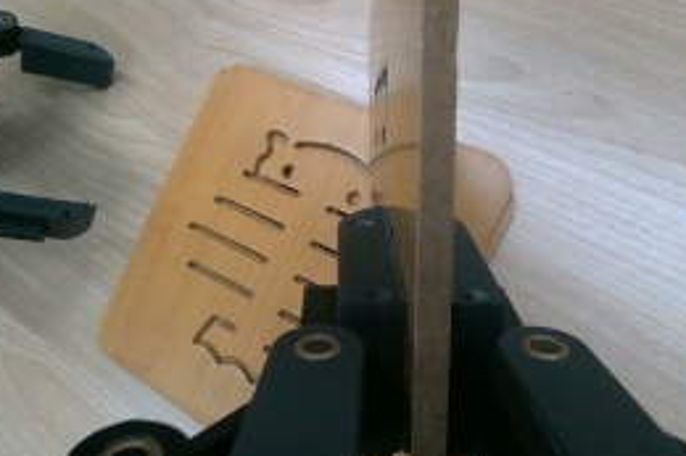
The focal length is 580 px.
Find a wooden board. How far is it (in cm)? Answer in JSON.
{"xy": [267, 177], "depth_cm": 23.9}
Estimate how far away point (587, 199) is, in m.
0.205
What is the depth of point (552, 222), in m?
0.208
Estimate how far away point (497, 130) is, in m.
0.220
